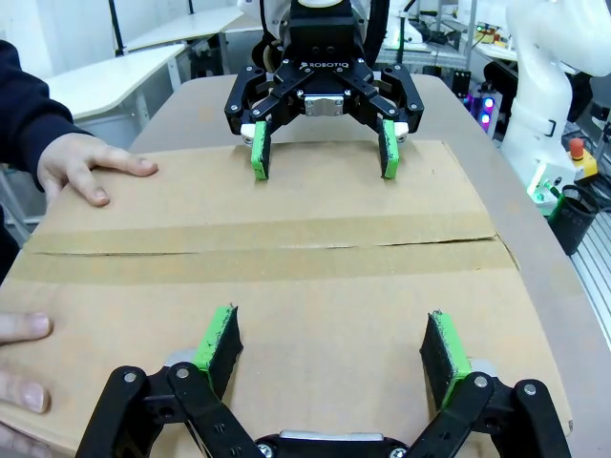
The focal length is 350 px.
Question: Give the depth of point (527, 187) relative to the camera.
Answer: 55.4cm, roughly.

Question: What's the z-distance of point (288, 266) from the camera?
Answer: It's 18.0cm away.

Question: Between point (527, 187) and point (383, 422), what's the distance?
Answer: My estimate is 60.3cm.

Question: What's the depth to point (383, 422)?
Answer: It's about 11.8cm away.

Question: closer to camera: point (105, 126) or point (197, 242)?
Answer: Point (197, 242).

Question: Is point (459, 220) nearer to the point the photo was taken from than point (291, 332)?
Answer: no

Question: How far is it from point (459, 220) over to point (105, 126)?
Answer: approx 122.9cm

